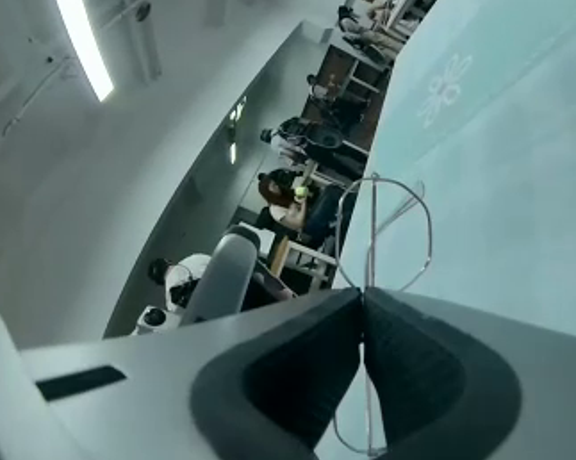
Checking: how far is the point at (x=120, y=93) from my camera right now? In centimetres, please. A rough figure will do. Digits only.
335
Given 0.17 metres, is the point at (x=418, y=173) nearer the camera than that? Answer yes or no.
No
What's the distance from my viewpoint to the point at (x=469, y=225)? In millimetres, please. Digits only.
229
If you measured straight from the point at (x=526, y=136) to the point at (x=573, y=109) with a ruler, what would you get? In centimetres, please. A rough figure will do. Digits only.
5
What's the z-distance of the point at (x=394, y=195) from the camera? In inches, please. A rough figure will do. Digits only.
17
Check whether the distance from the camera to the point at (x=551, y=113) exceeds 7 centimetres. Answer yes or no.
Yes
